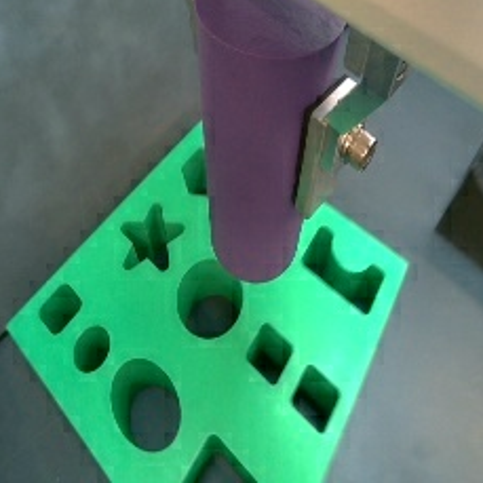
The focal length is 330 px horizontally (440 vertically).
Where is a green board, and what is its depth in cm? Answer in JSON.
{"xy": [266, 391], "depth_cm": 23.1}
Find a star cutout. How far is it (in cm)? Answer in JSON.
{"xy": [150, 239], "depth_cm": 31.6}
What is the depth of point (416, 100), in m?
0.47
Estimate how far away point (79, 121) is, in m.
0.33
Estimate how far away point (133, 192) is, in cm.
31.3
